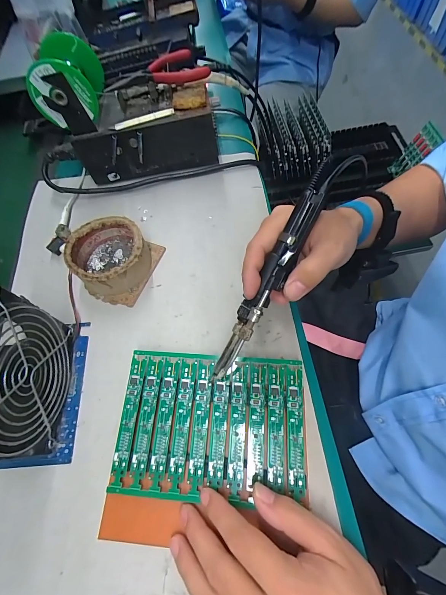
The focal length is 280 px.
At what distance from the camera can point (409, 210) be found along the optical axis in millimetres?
347

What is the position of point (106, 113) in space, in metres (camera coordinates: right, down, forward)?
(-0.153, -0.242, 0.366)

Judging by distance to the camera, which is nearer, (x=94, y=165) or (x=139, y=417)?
(x=139, y=417)

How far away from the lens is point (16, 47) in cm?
43.7

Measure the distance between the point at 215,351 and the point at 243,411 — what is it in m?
0.07

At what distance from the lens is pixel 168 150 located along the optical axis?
0.37 metres

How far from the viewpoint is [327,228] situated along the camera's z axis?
24.3 cm

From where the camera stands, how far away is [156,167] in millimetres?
383

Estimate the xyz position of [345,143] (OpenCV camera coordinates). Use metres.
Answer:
(0.338, -0.426, 0.769)

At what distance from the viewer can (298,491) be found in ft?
0.75

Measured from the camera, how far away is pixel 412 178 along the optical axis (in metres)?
0.34

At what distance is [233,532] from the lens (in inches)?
7.65

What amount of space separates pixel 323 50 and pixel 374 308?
2.562 ft

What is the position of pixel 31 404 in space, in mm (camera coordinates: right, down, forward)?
(-160, 90, 233)

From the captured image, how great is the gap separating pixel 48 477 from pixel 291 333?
265 mm

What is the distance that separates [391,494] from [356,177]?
25.68 inches

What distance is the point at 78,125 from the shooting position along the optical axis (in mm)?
333

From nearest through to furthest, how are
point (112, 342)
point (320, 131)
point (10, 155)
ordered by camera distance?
1. point (112, 342)
2. point (10, 155)
3. point (320, 131)

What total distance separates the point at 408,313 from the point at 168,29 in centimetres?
50.6

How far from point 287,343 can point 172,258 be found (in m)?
0.17

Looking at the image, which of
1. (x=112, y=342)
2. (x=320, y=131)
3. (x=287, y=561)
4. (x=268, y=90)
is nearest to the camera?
(x=287, y=561)

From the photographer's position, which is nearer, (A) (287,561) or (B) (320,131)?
(A) (287,561)

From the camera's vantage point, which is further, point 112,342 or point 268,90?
point 268,90
